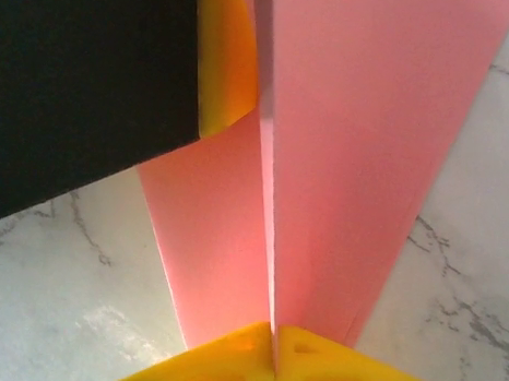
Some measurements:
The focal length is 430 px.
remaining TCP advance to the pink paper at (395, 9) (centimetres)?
Approximately 3.3 centimetres.
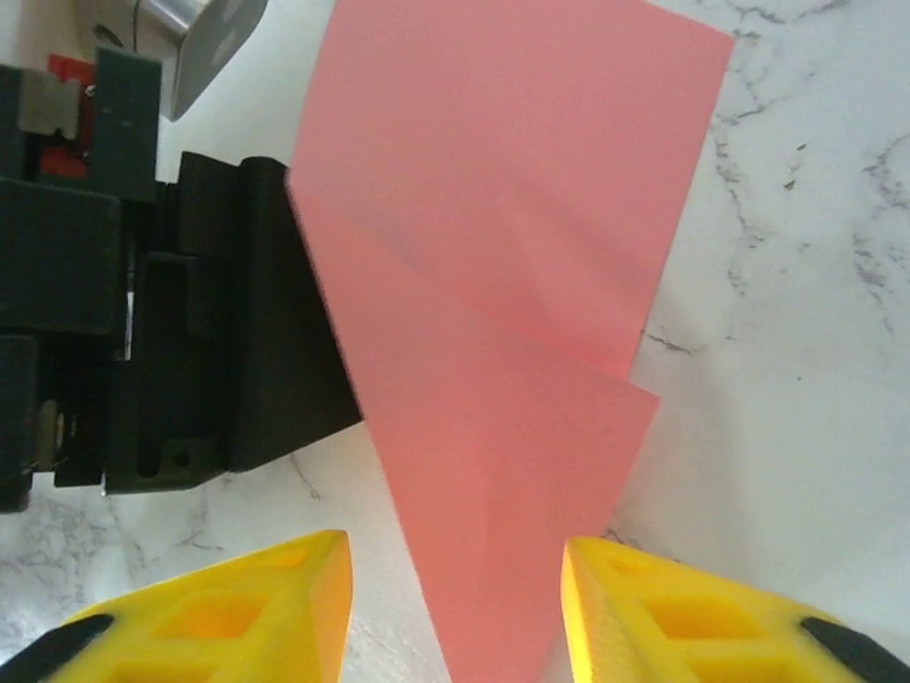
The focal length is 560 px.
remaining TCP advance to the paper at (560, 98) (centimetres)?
Approximately 10.4 centimetres.
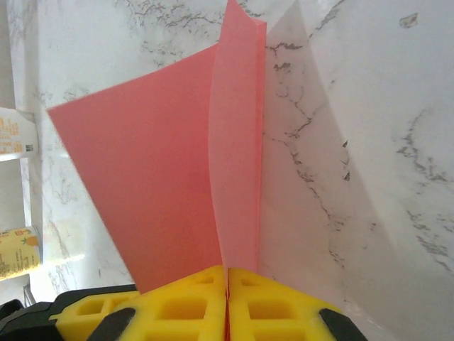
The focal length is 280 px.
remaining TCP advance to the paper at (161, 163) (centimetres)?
Approximately 3.0 centimetres.
